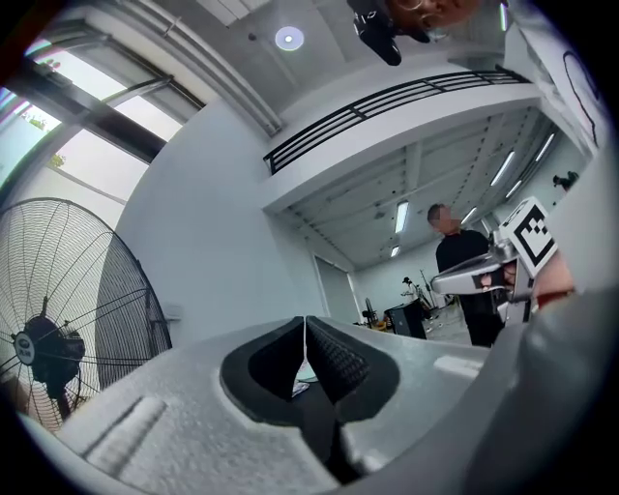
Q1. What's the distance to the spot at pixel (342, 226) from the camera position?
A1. 296.7 centimetres

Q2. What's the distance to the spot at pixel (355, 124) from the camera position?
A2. 156.1 centimetres

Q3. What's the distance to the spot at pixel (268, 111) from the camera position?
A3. 236.6 centimetres

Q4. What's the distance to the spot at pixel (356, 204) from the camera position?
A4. 239.3 centimetres

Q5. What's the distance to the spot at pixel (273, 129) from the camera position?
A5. 274.2 centimetres

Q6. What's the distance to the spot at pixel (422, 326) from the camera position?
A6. 207.9 centimetres

